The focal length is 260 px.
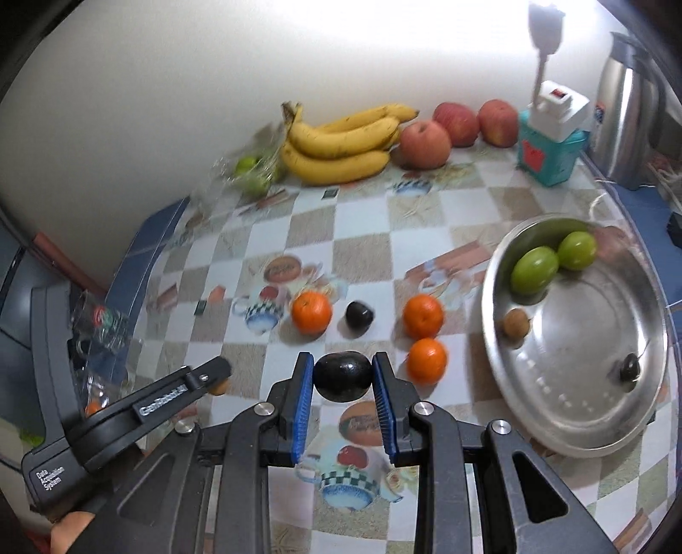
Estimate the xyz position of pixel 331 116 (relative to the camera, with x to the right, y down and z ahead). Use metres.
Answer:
(-0.015, -0.312, 0.387)

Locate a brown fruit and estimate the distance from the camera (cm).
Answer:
(515, 323), 17.7 cm

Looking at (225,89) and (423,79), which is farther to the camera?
(225,89)

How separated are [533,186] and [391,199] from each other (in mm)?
198

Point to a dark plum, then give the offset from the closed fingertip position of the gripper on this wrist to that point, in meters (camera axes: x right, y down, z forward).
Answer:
(342, 376), offset (0.000, 0.000, -0.019)

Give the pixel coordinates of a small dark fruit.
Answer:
(628, 367)

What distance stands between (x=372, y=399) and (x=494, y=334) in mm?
112

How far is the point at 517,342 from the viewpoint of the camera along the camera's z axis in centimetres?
18.5

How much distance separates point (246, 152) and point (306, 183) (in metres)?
0.178

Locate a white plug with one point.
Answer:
[565, 118]

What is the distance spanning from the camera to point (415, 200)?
0.294 meters

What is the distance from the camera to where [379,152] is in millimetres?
322

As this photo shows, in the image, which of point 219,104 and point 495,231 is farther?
point 219,104

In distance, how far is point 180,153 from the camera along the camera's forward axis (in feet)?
1.474

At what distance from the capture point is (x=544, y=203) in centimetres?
23.6

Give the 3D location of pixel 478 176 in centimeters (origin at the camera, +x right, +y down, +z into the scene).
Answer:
(18.2, -15.4, 28.6)

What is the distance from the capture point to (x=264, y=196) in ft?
1.342

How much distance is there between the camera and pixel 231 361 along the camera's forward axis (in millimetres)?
269

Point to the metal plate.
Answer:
(596,422)

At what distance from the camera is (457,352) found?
0.203 m

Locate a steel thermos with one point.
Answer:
[626,111]

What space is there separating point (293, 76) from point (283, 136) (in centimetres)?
12.3

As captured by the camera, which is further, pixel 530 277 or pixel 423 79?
pixel 423 79
